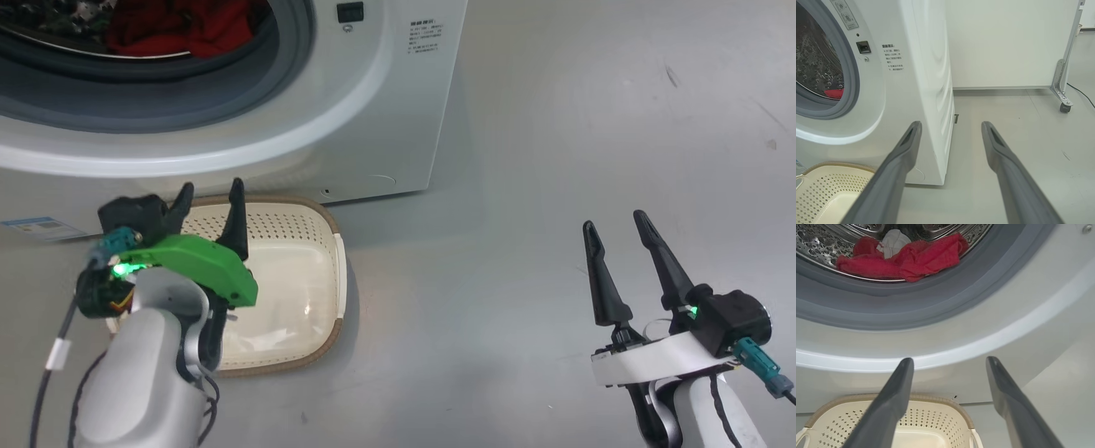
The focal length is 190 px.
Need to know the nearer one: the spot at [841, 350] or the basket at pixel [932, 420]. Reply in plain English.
Between the spot at [841, 350] and the basket at pixel [932, 420], the lens is nearest to the spot at [841, 350].
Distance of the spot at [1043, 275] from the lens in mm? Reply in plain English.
From the lens, the spot at [1043, 275] is about 186 mm away.
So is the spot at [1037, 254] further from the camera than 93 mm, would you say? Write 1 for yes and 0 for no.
1
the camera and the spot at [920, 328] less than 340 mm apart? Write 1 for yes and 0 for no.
1
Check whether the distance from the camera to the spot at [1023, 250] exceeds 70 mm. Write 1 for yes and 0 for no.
1
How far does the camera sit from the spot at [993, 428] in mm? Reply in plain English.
The spot at [993, 428] sits 459 mm from the camera.
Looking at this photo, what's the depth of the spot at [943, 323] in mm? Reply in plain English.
The distance between the lens and the spot at [943, 323] is 234 mm.
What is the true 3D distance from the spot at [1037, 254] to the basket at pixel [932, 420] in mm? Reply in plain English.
Going straight from the spot at [1037, 254] to the basket at pixel [932, 420] covers 323 mm.
